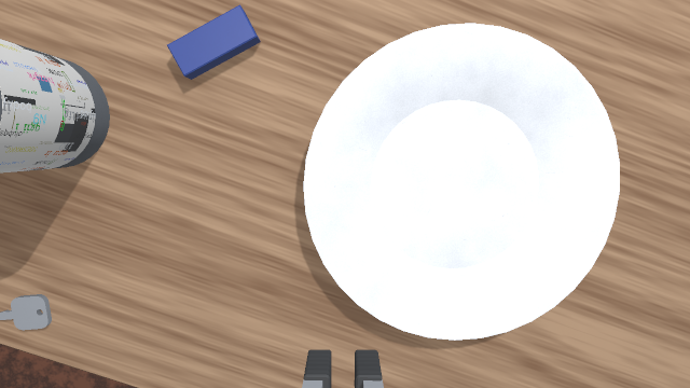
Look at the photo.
1. Along the gripper's forward direction, how far do the fingertips have left to the plate at (461, 181), in centimeters? Just the number.
12.0
2. Along the gripper's forward direction, how far do the fingertips have left to the block at (214, 43), in centimeters? Just the number.
10.7
3. Along the gripper's forward direction, how far do the fingertips have left to the key at (29, 312), in centimeters? Just the number.
11.6
4. Along the gripper's forward direction, how far do the fingertips have left to point (662, 174), in centimeters? Just the number.
12.6
5. Along the gripper's forward direction, how far do the fingertips have left to point (115, 97), in centimeters? Just the number.
12.0
